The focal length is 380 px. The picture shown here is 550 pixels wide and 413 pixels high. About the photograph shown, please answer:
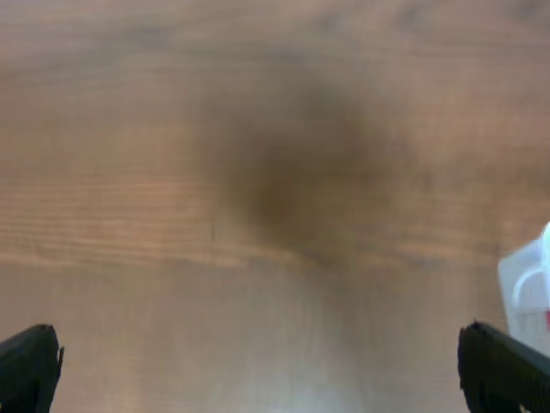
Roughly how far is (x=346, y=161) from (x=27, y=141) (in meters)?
0.338

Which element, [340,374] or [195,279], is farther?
[195,279]

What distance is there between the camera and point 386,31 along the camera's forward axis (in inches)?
15.48

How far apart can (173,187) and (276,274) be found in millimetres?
131

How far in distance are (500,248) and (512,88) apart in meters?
0.156

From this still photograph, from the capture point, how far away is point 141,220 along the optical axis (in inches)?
14.16

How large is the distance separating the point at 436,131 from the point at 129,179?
0.297 meters

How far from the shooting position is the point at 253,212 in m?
0.349

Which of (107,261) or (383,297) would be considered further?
(107,261)

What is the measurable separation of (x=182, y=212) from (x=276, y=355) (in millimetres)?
153

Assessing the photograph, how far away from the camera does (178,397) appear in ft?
1.005

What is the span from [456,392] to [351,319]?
0.091 m

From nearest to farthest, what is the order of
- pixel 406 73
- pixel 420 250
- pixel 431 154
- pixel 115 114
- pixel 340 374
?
pixel 340 374
pixel 420 250
pixel 431 154
pixel 406 73
pixel 115 114

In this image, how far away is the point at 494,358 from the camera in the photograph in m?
0.078

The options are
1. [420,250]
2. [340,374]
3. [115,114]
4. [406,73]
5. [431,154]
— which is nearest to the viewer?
[340,374]

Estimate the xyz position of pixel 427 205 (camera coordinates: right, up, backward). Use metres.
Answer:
(0.132, 0.001, -0.333)

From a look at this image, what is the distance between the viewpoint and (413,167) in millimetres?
345

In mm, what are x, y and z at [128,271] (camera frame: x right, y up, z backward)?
(-134, -59, -345)

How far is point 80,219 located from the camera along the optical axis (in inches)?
14.48

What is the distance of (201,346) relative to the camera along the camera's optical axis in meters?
0.317

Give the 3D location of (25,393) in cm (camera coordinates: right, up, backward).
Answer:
(-5.2, -3.9, -7.8)

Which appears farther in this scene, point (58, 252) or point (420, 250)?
point (58, 252)

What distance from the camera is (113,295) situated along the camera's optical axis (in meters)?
0.340
